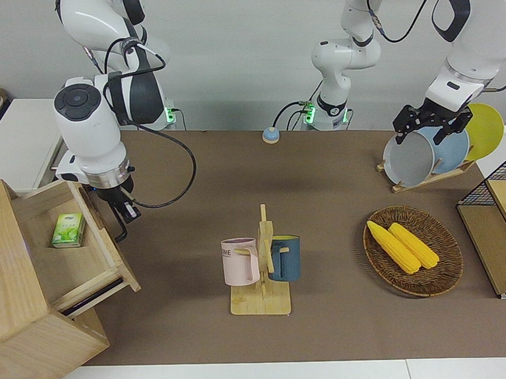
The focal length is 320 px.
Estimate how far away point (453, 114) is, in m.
0.651
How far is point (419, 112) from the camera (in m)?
0.689
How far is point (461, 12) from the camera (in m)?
0.548
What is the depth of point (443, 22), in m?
0.589
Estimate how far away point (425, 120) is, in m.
0.697
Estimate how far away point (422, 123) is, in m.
0.699
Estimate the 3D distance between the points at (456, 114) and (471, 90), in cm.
8.3
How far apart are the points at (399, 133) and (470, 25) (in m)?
0.257
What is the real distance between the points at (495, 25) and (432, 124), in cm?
23.7
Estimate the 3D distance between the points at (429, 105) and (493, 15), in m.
0.189
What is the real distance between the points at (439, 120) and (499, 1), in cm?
25.3
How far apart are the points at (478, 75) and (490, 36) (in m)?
0.070
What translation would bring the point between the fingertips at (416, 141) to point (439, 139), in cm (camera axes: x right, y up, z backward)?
4.4, 0.3, 1.8
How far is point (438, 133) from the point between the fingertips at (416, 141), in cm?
4.9
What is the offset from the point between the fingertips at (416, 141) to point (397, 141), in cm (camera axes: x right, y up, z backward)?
-5.1, -0.1, 1.2
